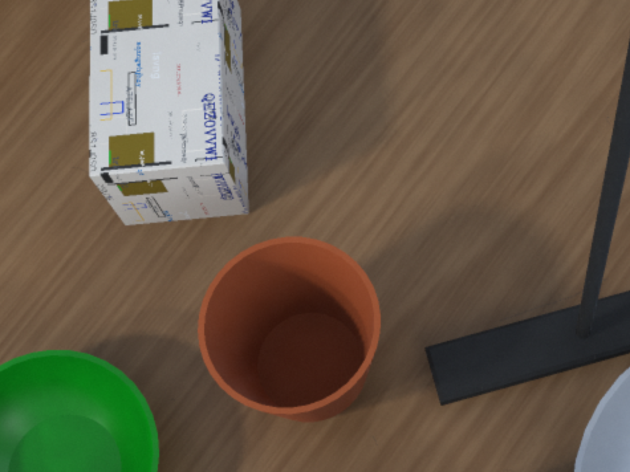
As the crow flies, the box at (167, 86) to the cup at (291, 328) is 14 cm.
The surface at (475, 228) and the bowl at (48, 448) are 25 cm apart.
The distance between the camera and the box at (167, 86) comes out to 72 cm.
The surface at (547, 434) lies at a distance from the surface at (505, 341) of about 5 cm.
The surface at (547, 434) lies at roughly 71 cm from the camera.
Measured in 3D, the distance from the surface at (120, 161) to the surface at (248, 188) is 9 cm.
